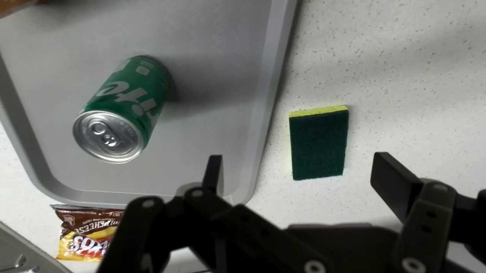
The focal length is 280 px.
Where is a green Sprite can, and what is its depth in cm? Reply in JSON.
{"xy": [126, 104], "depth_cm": 21.7}
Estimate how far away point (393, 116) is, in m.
0.349
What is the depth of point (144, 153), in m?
0.373
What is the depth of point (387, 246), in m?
0.085
